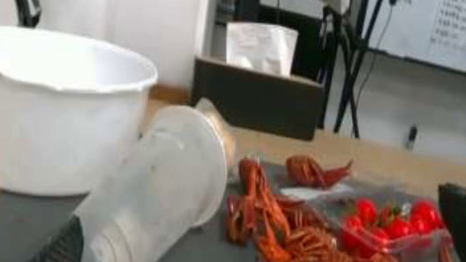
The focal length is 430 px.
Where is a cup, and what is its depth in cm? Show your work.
Pixel: (153, 200)
Edge pixels: (112, 169), (187, 232)
Size in the image = sqrt((187 - 112)^2 + (232 - 169)^2) = 98 px
Actual size: about 7.5 cm
Depth = focal length * actual size / size in the image = 430 * 7.5 / 98 = 32.9 cm
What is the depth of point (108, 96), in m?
0.39
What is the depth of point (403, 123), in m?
2.92
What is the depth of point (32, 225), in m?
0.37
